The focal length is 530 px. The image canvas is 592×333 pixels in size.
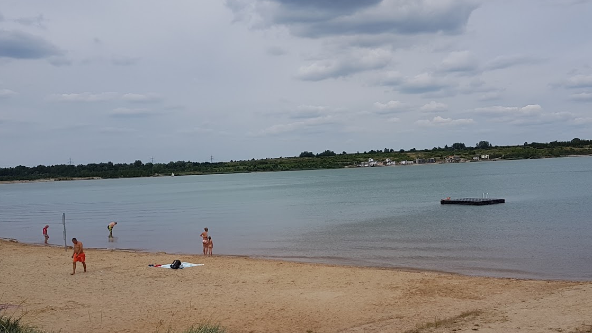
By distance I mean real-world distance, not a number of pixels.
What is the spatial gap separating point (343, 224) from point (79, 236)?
18.7 meters

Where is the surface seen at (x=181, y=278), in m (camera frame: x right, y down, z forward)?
(-3.87, 3.83, 18.10)

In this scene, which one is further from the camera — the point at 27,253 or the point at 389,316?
the point at 27,253

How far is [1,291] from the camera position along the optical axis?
15539mm

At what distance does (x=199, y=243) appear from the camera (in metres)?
30.7

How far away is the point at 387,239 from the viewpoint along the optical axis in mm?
29577

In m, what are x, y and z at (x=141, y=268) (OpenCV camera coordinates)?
(-5.92, 3.91, 20.43)

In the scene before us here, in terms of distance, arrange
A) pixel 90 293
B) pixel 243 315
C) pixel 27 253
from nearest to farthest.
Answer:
pixel 243 315 < pixel 90 293 < pixel 27 253

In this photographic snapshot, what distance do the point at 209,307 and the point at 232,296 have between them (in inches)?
53.7

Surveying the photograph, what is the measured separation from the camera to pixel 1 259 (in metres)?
22.7

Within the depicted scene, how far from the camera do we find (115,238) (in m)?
35.0

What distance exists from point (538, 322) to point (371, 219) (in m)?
30.4

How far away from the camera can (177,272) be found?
63.8 feet

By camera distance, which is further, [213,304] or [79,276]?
[79,276]

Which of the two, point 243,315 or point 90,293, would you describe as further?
point 90,293

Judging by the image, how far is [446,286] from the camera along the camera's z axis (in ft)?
52.7

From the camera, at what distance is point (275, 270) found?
65.1 feet

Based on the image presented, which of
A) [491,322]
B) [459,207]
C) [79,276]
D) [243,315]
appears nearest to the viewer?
[491,322]

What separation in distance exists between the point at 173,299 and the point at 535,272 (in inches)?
512

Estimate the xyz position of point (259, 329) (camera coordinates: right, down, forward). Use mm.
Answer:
(-775, 3516, 11390)

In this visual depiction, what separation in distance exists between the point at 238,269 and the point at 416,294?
24.7 feet

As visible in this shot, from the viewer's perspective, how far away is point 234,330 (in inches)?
447

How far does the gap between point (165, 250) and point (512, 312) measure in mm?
20456
